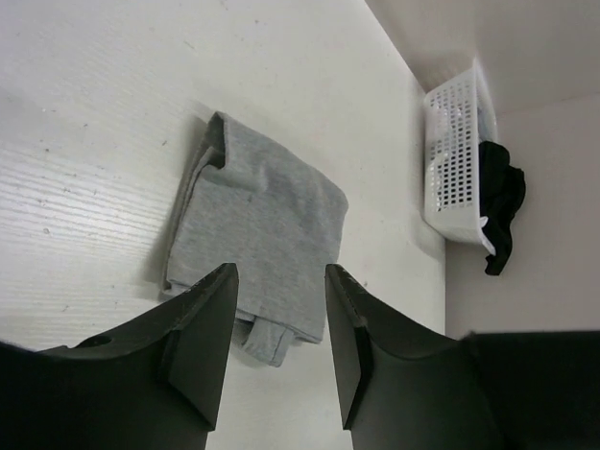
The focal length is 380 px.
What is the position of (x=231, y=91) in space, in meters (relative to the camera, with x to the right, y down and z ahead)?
(-0.060, -0.118, 0.330)

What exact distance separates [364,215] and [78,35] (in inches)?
15.19

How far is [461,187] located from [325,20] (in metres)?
0.371

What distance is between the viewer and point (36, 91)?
20.5 centimetres

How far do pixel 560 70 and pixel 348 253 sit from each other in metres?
0.593

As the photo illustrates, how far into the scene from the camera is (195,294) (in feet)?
0.356

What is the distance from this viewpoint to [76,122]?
0.726 feet

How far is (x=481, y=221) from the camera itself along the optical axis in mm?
674

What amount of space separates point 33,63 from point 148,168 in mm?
85

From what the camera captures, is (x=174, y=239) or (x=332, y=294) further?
(x=174, y=239)

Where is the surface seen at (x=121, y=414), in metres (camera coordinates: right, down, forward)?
(-0.029, 0.031, 0.060)

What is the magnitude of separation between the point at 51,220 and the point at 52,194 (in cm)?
1.5

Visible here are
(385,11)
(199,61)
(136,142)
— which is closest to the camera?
(136,142)

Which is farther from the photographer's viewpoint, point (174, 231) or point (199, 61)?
point (199, 61)

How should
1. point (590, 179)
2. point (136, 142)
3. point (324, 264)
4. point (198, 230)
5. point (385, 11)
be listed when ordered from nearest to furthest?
point (136, 142) < point (198, 230) < point (324, 264) < point (385, 11) < point (590, 179)

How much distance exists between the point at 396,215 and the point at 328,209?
0.886ft

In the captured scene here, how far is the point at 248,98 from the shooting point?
0.346 m

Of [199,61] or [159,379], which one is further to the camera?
[199,61]

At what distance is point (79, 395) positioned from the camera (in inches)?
1.98

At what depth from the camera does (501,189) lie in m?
0.797

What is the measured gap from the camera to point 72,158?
0.218m

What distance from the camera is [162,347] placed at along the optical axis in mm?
73

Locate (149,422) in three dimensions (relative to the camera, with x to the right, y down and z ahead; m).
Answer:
(-0.028, 0.037, 0.068)
